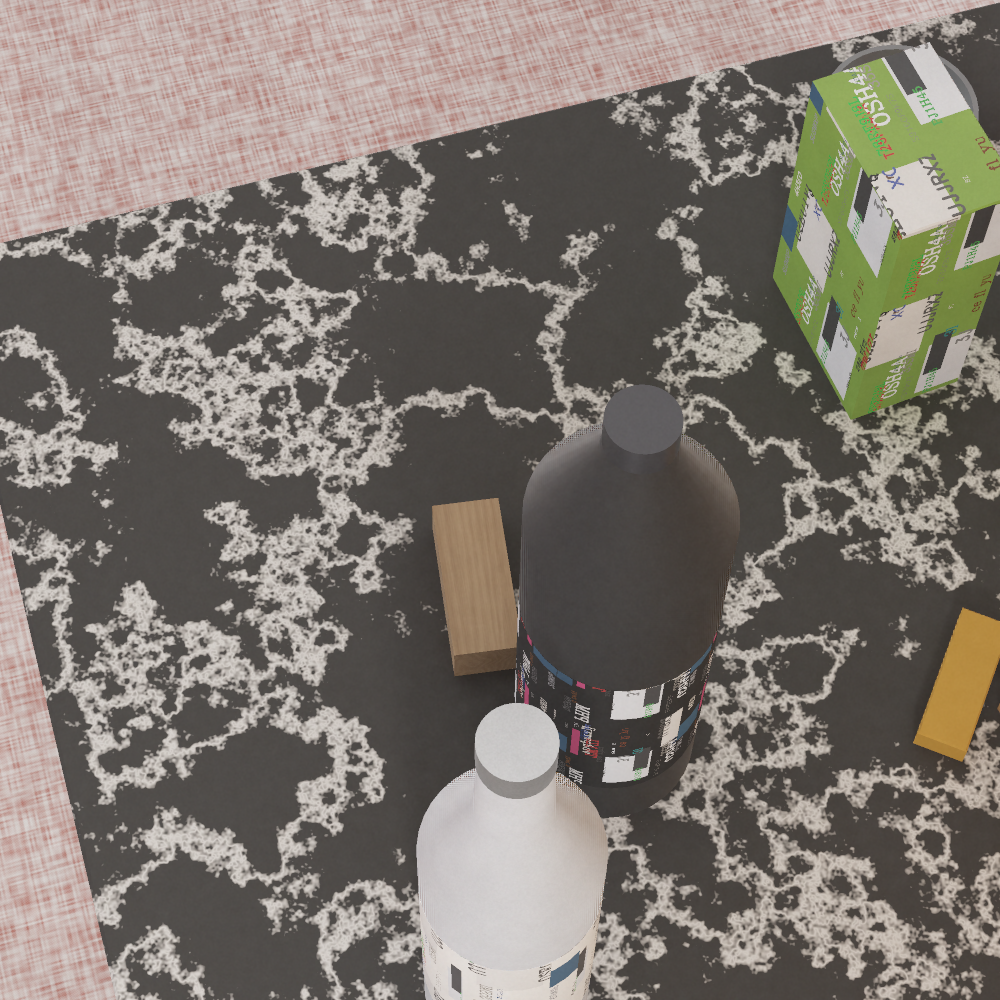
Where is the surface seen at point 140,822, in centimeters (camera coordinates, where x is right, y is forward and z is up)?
(-17.2, 115.7, -15.4)

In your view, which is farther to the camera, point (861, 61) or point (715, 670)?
point (861, 61)

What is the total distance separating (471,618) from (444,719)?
0.168 ft

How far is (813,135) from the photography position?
117.4 centimetres

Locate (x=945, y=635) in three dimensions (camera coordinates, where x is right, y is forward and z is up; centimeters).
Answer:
(22.2, 120.7, -6.8)

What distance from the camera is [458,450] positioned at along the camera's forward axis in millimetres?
1253

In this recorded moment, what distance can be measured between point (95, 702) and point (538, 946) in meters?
0.328

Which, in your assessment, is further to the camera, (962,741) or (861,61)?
(861,61)

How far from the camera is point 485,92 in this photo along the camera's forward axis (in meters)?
2.255

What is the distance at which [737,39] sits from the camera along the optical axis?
2.286 meters

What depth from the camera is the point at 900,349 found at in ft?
3.981

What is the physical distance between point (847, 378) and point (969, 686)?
175 millimetres

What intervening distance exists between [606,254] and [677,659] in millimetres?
362

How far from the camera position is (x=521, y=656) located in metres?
1.070

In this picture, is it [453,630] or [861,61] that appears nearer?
[453,630]

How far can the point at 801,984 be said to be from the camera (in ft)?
3.688

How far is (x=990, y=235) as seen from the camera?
1.145m
